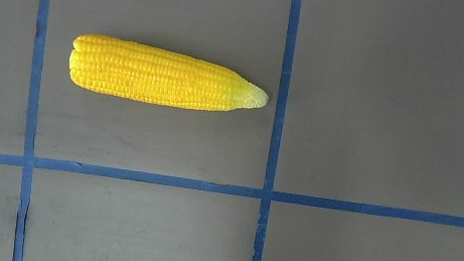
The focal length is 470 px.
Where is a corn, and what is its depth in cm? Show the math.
Position in the image: (110, 66)
Endpoints: (70, 57), (267, 98)
Span in the image = sqrt((267 - 70)**2 + (98 - 57)**2) = 201 px
Real span ~ 18.3 cm
Depth = focal length * real span / span in the image = 470 * 18.3 / 201 = 42.8 cm
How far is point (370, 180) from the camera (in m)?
0.468
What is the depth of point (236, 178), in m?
0.469
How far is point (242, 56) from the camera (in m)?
0.458
